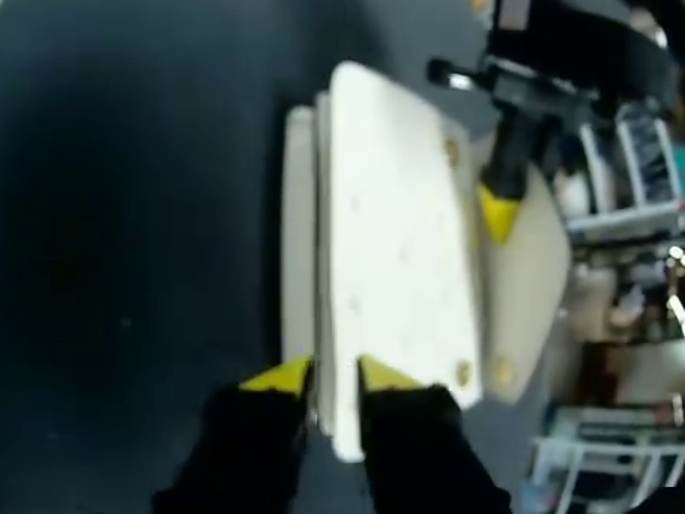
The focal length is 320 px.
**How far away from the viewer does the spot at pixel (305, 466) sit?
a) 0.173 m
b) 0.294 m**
a

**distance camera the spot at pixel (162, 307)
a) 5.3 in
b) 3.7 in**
a

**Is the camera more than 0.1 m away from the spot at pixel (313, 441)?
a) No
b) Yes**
b

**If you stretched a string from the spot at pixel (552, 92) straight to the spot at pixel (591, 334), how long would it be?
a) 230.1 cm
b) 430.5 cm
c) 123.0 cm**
b

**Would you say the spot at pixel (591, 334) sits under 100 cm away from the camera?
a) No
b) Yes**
a

